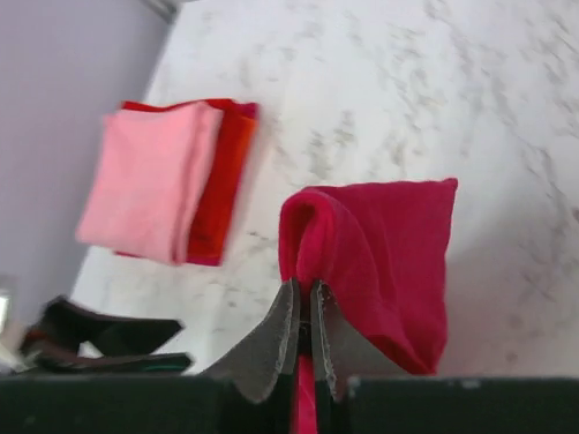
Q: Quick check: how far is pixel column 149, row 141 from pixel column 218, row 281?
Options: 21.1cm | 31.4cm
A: 21.1cm
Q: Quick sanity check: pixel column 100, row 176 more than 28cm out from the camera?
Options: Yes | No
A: Yes
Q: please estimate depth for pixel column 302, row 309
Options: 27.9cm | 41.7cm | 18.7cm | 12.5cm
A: 12.5cm
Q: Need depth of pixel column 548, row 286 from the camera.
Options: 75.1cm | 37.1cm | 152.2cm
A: 37.1cm
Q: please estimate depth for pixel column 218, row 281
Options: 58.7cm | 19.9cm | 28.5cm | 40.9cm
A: 58.7cm
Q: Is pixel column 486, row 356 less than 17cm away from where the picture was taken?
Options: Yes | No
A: No
